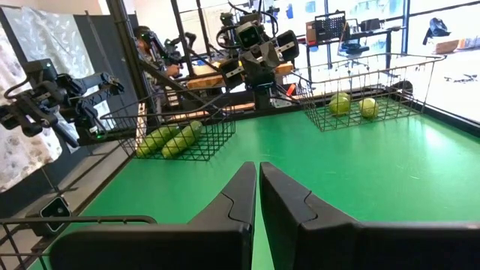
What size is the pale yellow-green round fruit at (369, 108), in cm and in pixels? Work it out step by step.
Real size ≈ 5.4 cm
Edge pixels: (369, 97), (369, 118)
Size in the image = 118 - 97 = 21 px
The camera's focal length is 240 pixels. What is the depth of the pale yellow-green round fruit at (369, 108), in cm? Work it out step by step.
Depth = focal length · real size / size in the image = 240 · 5.4 / 21 = 61.7 cm
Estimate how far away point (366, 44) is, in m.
3.78
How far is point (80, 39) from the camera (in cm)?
332.7
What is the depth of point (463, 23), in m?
3.41
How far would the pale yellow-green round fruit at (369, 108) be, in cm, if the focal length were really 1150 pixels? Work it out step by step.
Depth = focal length · real size / size in the image = 1150 · 5.4 / 21 = 295.7 cm
